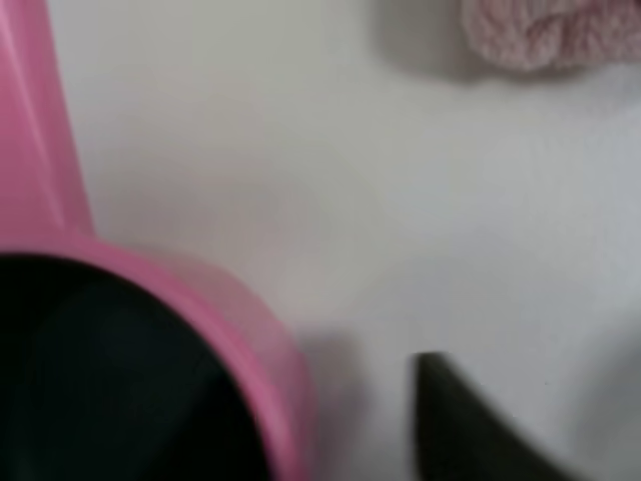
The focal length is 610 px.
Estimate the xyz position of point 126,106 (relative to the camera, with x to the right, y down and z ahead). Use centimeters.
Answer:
(-5.5, -3.7, 16.8)

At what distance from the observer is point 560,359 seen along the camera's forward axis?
14.9 cm

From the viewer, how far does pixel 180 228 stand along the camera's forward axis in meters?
0.164

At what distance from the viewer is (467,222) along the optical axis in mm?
154

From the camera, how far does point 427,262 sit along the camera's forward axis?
6.08 inches

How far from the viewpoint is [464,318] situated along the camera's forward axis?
6.00 inches

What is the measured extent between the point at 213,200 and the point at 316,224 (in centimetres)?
2.9

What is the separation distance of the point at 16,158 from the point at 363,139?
0.297 ft

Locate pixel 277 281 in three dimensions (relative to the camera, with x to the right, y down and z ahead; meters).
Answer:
(-0.013, 0.010, 0.159)

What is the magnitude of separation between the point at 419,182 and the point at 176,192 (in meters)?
0.065

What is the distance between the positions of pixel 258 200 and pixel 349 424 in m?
0.062

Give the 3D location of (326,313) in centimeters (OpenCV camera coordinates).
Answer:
(0.0, 1.8, 15.7)

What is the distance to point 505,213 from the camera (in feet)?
0.501

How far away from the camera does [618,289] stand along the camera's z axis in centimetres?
14.8

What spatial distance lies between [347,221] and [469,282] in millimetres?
34

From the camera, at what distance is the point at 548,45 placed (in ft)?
0.452

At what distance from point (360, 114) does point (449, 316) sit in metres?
0.057

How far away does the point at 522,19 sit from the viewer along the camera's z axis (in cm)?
13.3
